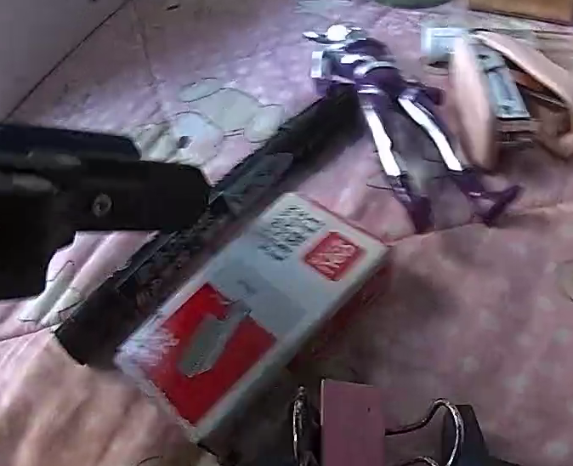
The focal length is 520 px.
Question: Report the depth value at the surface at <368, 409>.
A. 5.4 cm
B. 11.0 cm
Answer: B

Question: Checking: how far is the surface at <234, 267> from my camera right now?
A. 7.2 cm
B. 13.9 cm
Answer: B

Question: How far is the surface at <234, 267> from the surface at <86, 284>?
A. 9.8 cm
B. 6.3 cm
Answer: B

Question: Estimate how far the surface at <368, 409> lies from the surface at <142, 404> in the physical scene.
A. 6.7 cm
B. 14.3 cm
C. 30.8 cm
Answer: A

